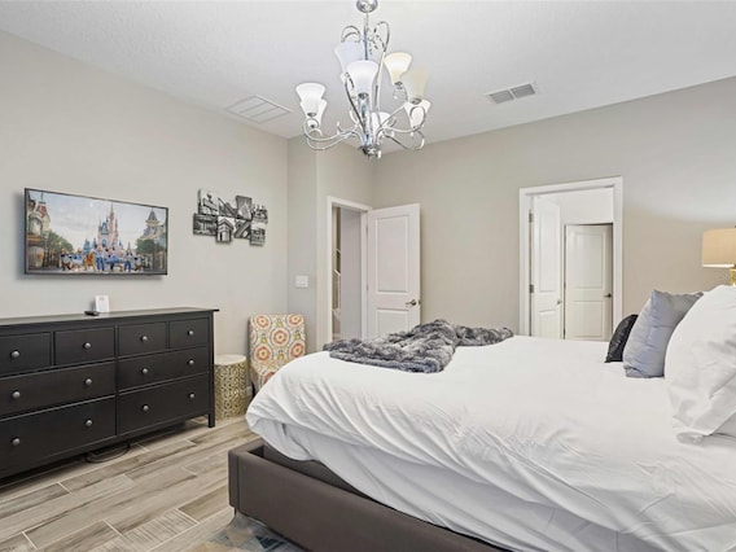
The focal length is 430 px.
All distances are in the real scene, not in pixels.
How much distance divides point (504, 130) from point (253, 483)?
3.89 metres

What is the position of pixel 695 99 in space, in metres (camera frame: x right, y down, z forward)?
(2.56, -1.39, 3.48)

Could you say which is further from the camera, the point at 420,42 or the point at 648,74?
the point at 648,74

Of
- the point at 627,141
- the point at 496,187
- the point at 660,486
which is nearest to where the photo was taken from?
the point at 660,486

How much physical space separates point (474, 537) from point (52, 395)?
96.8 inches

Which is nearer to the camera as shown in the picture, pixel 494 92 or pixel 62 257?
pixel 62 257

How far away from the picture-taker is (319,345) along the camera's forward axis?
14.6ft

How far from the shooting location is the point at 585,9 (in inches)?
96.1

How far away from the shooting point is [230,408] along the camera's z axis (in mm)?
3671

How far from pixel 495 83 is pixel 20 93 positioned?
3297mm

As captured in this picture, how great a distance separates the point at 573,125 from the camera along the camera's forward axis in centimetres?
399

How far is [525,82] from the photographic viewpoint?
10.9 ft

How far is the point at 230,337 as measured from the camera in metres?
4.05

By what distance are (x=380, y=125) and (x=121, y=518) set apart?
8.06 feet

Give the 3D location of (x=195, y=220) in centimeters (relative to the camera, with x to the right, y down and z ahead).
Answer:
(-153, -49, 373)

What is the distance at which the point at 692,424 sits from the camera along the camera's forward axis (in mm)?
1218

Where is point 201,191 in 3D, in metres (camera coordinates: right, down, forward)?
(-1.49, -0.76, 3.78)

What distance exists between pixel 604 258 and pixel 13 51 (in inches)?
268

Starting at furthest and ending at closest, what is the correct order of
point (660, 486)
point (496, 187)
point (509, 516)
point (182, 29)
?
point (496, 187)
point (182, 29)
point (509, 516)
point (660, 486)

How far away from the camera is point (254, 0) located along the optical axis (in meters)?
2.30

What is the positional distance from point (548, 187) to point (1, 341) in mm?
4299

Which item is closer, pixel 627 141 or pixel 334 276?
pixel 627 141

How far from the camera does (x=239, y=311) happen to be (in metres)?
4.12
